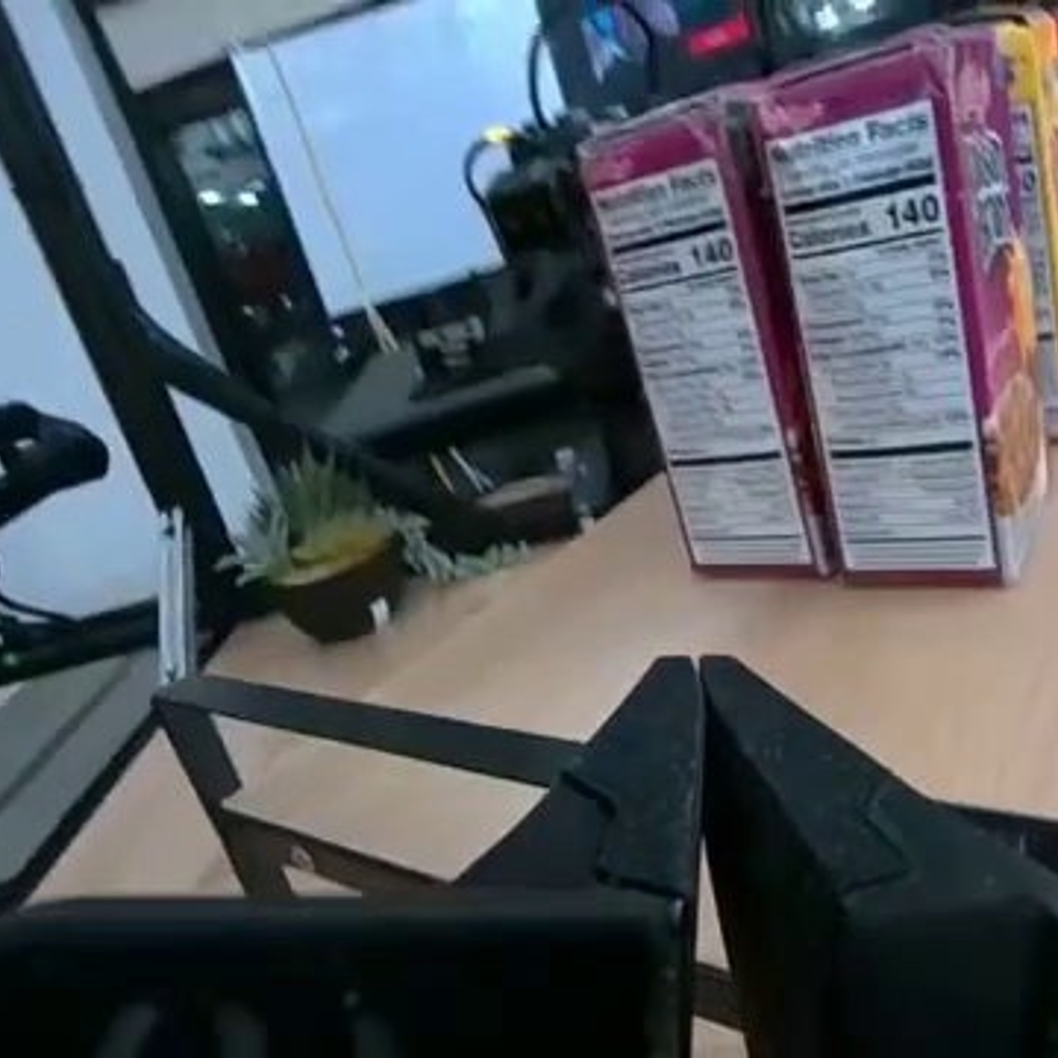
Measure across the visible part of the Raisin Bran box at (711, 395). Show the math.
Actual span ≈ 12.1 cm
Endpoints: (665, 108), (740, 572)
Apparent span = √((740 − 665)² + (572 − 108)²) = 470 px
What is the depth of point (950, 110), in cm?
18.7
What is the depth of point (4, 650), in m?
0.800
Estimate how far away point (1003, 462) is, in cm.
21.7
